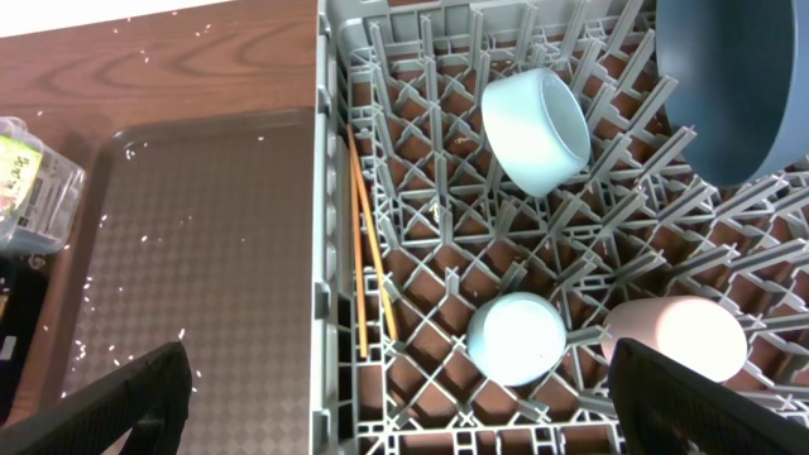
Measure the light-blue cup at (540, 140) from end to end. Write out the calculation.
True size ~ 10.2 cm
Endpoints: (516, 75), (557, 185)
Size in pixels = sqrt((557 - 516)**2 + (185 - 75)**2) = 117 px
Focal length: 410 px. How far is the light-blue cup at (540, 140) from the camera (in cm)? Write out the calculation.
Depth = focal length * true size / size in pixels = 410 * 10.2 / 117 = 35.7 cm
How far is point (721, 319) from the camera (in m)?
0.276
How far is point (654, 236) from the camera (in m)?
0.393
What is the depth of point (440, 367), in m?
0.377
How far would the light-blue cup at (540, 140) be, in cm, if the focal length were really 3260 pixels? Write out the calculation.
Depth = focal length * true size / size in pixels = 3260 * 10.2 / 117 = 284.2 cm
